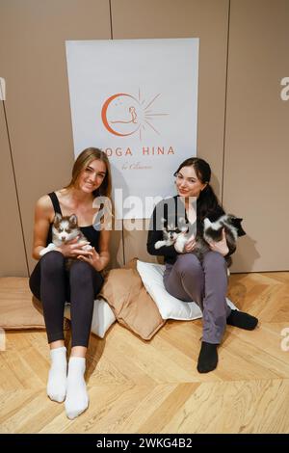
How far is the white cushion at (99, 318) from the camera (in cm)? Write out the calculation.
Endpoints: (66, 303), (109, 328)
Physical span ≈ 29.3 cm
Span in pixels = √((109 - 66)² + (328 - 303)²) = 50 px
Focal length ≈ 300 px
Distance = focal length × physical span / span in pixels = 300 × 29.3 / 50 = 175.8 cm
